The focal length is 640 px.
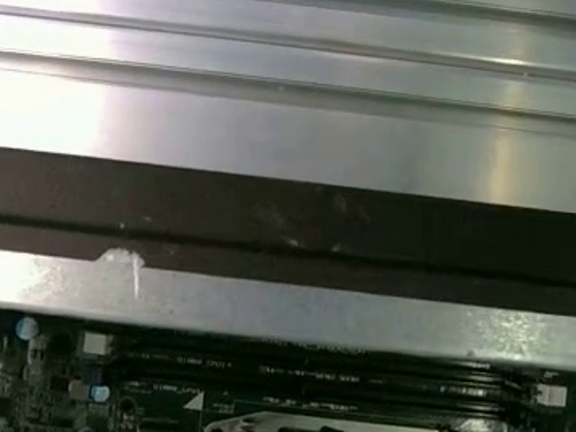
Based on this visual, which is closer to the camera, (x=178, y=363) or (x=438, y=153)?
(x=178, y=363)

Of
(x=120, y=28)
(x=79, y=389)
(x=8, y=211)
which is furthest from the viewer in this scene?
(x=120, y=28)

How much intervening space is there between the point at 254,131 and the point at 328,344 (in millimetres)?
184

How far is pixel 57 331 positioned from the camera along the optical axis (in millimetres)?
218

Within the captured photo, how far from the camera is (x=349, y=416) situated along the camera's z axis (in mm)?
221

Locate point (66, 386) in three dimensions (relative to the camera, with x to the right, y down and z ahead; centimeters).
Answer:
(-7.7, 5.9, 21.8)

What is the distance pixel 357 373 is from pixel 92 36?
162 millimetres

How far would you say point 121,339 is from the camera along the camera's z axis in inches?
8.40

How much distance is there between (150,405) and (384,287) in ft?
0.545

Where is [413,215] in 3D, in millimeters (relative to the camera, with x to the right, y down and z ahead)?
(14, 0, 74)

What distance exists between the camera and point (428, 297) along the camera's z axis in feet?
0.245

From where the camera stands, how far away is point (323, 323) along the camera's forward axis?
2.92 inches

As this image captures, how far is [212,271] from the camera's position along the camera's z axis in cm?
7.4

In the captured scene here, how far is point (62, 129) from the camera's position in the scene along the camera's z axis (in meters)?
0.245

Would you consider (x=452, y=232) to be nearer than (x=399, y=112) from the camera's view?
Yes

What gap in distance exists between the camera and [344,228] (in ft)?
0.242

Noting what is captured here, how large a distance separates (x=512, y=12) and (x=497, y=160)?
0.060 meters

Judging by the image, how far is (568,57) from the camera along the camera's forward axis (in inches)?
10.21

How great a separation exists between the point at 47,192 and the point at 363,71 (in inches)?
7.81

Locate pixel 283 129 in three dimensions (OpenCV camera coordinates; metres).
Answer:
(-0.002, -0.034, 0.252)

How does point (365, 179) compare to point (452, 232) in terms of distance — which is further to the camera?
point (365, 179)

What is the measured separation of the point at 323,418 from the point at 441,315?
0.516 ft

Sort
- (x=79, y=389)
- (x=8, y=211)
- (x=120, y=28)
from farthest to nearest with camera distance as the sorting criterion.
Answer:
1. (x=120, y=28)
2. (x=79, y=389)
3. (x=8, y=211)
